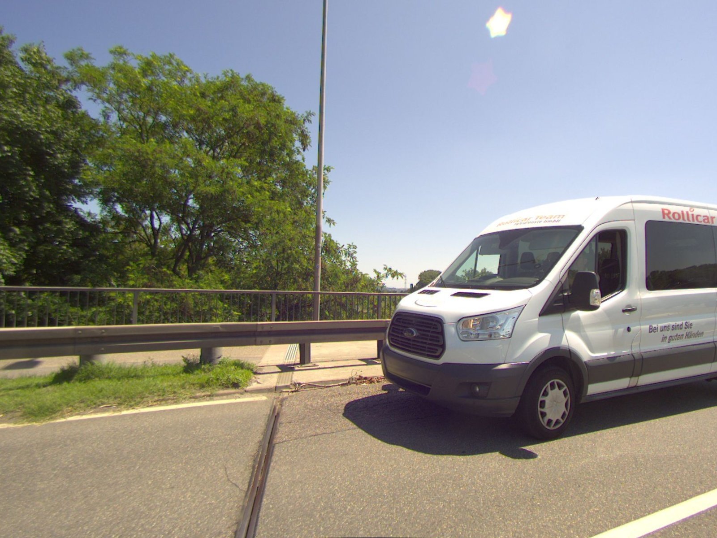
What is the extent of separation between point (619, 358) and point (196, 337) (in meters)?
4.86

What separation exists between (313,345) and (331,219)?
7.68 metres

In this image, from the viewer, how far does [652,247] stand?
479 centimetres

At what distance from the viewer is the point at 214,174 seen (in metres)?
11.8

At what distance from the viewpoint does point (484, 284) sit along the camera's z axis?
5.12 m

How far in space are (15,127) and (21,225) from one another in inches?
86.3

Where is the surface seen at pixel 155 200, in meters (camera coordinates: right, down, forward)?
(-6.09, -1.96, 13.50)

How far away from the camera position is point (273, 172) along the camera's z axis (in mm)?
14411

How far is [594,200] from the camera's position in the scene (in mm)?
5590

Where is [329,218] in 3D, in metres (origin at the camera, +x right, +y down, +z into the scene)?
(-1.01, -1.67, 15.22)

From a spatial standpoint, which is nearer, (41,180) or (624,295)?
(624,295)

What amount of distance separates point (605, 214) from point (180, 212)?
34.0ft

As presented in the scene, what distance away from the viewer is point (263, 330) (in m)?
6.04

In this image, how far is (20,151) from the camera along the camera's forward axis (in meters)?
11.6

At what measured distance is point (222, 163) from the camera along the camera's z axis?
10048 mm

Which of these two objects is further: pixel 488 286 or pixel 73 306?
pixel 73 306

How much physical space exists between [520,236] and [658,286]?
1.70m

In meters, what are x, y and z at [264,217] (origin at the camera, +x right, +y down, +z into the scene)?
(-2.34, -1.23, 11.07)

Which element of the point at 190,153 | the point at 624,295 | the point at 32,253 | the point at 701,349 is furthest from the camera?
the point at 32,253

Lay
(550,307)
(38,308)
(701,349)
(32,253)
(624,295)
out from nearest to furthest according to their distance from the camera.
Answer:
(550,307) → (624,295) → (701,349) → (38,308) → (32,253)

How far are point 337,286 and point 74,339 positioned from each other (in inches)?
281

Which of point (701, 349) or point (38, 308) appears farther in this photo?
point (38, 308)

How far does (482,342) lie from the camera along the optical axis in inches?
164
